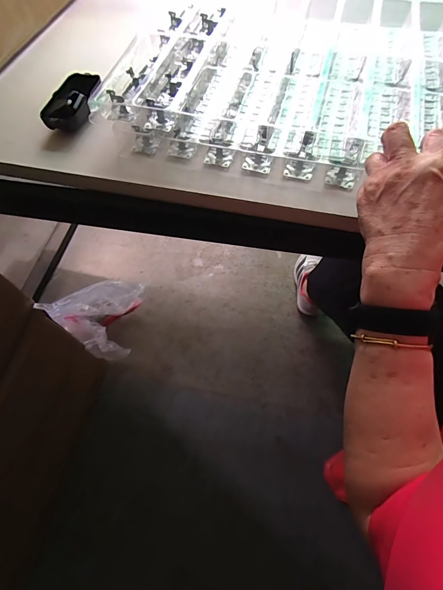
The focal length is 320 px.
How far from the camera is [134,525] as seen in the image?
0.792m

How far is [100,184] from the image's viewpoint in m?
0.408

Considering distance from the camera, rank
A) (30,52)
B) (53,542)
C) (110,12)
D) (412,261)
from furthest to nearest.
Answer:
(53,542) > (110,12) > (30,52) > (412,261)

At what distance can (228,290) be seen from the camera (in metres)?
1.141

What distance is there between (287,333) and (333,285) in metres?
0.283

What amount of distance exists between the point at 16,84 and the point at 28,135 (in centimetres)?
12.1

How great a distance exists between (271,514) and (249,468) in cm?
11.9

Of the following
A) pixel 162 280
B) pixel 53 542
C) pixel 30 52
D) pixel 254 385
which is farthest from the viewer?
pixel 162 280

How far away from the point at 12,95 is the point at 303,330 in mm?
934

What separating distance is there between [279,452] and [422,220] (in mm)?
812

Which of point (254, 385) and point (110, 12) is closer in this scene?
point (110, 12)

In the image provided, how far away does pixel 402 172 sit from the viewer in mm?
274

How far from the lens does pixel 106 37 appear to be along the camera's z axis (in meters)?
0.589

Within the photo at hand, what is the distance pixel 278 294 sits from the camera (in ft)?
3.643

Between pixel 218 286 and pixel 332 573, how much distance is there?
33.37 inches

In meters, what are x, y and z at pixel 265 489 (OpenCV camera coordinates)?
(0.120, 0.527, 0.856)

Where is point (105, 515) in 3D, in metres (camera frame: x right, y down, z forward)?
(-0.286, 0.542, 0.775)

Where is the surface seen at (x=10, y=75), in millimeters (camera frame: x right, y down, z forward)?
(-335, -348, 499)

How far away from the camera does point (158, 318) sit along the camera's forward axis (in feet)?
3.573

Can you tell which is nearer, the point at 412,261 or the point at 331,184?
the point at 412,261

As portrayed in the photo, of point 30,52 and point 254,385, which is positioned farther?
point 254,385

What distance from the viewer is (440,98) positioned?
15.49 inches

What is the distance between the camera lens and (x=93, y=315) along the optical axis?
3.297ft
